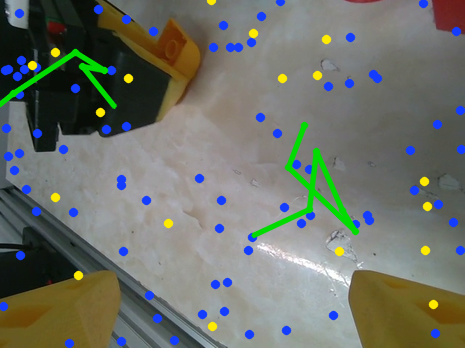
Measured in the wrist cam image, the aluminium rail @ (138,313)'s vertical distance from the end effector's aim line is 16 cm down.
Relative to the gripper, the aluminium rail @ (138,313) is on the left.
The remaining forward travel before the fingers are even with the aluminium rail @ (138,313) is 12 cm.
